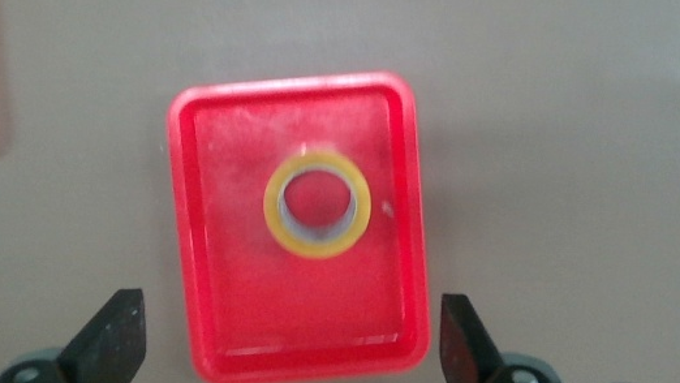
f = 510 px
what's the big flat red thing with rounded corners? a plastic tray
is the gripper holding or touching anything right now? nothing, its jaws are open
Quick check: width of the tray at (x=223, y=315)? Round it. approximately 27 cm
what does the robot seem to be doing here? it seems to be picking up or placing a roll of tape.
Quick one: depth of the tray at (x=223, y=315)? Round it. approximately 58 cm
